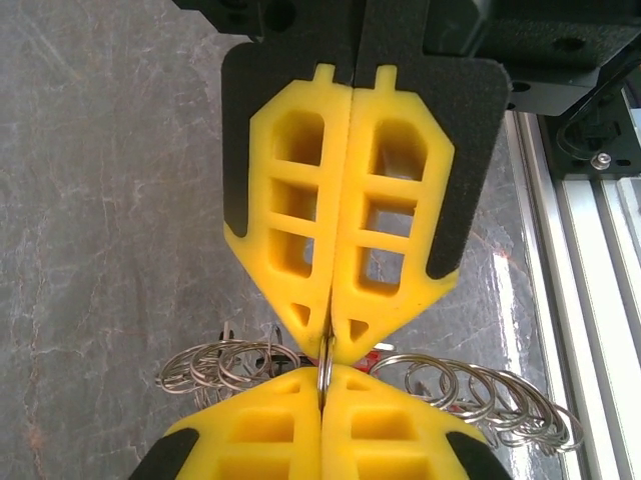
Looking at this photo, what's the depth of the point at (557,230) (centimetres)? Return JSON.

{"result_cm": 30.8}

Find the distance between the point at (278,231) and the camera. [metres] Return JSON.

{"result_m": 0.089}

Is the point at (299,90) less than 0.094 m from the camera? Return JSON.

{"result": true}

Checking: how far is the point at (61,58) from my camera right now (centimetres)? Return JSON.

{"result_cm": 44.9}

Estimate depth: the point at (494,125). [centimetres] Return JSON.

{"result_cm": 6.7}

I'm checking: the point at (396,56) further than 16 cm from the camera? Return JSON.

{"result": false}

